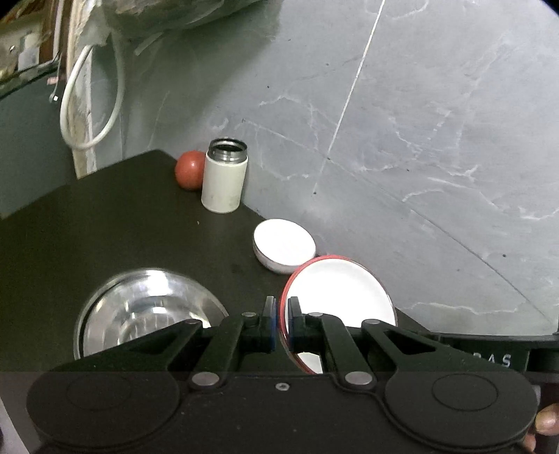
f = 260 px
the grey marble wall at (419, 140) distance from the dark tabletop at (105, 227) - 44.1 cm.
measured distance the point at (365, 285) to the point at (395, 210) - 16.7 cm.
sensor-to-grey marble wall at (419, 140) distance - 25.0 cm.
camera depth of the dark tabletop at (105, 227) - 32.9 cm.
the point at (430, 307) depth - 33.6 cm.
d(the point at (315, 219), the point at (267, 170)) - 10.7 cm.
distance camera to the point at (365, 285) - 18.1 cm.
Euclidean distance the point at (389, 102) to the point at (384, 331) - 26.2 cm.
